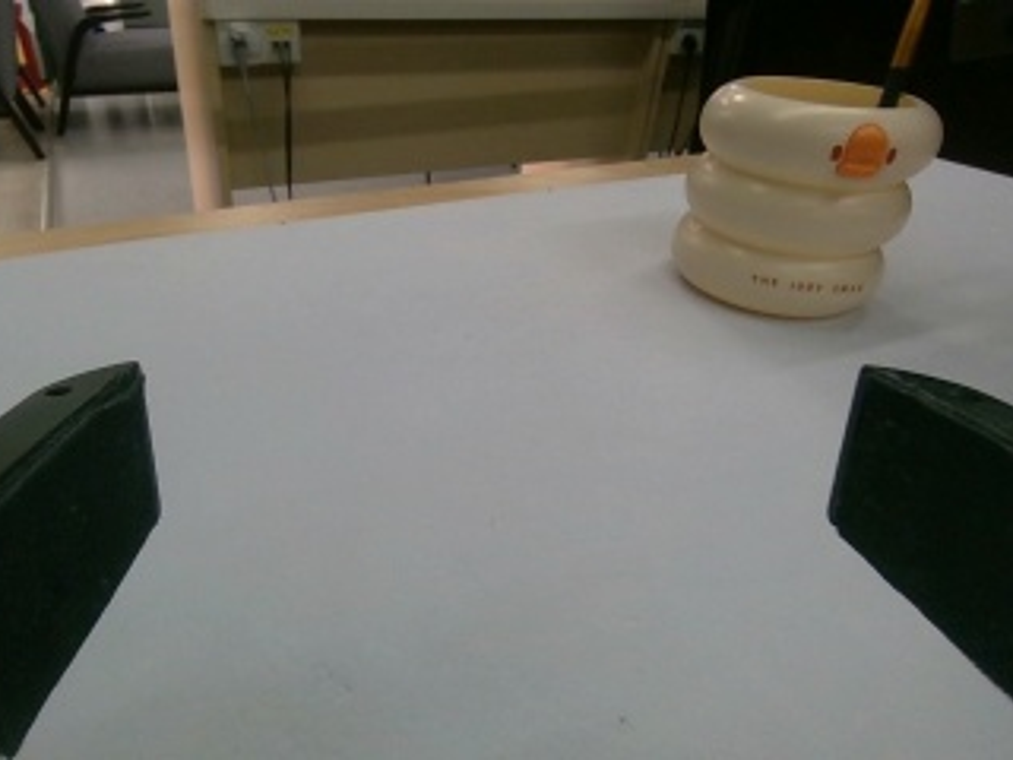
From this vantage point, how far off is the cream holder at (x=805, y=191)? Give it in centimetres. about 30.0 cm
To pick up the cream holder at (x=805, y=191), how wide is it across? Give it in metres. about 0.100 m
